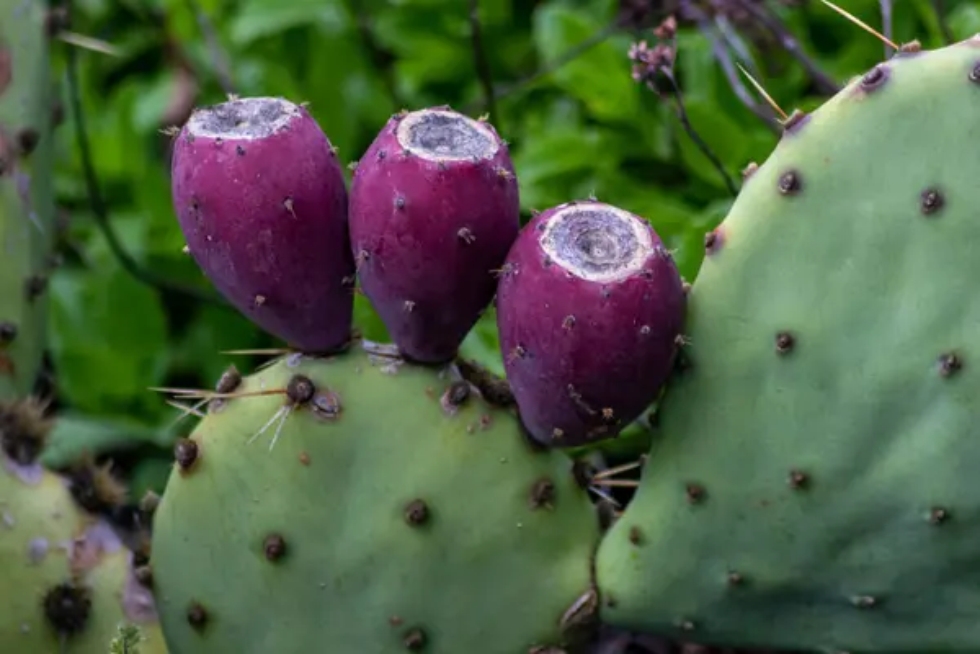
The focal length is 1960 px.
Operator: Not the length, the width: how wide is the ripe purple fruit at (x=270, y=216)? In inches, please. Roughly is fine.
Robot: 2
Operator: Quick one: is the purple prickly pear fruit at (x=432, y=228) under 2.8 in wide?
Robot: Yes
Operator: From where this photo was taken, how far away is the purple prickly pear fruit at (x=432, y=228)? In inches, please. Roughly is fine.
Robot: 20
